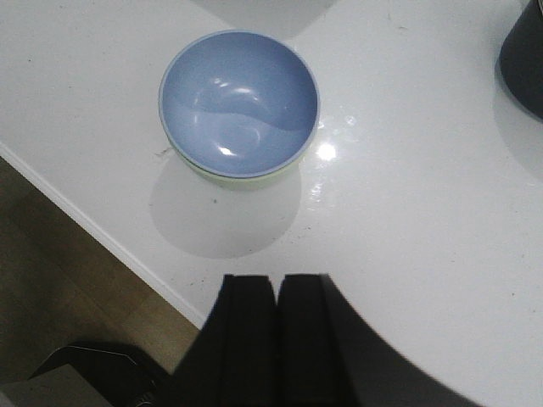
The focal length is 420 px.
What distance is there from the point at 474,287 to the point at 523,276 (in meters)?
0.05

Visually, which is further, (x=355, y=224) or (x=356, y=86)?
(x=356, y=86)

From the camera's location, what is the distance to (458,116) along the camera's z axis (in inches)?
17.42

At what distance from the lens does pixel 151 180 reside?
40.1 cm

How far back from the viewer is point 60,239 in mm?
1122

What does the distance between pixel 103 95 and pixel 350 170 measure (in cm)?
27.0

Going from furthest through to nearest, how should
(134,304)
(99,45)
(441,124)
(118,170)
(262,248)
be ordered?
(134,304) > (99,45) > (441,124) > (118,170) > (262,248)

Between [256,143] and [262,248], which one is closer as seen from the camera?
[262,248]

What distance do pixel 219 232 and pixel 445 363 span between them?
21.4cm

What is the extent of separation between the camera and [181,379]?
77 millimetres

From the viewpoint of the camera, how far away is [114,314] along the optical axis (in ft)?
3.41

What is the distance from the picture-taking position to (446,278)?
1.198 feet

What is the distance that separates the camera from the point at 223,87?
0.41 meters

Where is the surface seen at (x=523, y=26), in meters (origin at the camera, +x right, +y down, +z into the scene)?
(0.257, -0.169, 0.426)

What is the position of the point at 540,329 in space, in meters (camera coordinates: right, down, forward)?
(0.224, 0.112, 0.348)

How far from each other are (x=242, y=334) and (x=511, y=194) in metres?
0.39

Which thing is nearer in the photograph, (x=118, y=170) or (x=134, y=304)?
(x=118, y=170)

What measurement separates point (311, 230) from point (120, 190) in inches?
7.22

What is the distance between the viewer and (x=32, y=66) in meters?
0.46

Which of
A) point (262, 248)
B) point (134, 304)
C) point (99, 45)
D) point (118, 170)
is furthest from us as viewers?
point (134, 304)

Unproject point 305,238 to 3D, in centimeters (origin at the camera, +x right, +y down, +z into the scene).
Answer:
(3.4, 4.1, 37.8)

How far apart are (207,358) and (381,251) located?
0.31m

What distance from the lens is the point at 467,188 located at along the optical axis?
1.328 ft
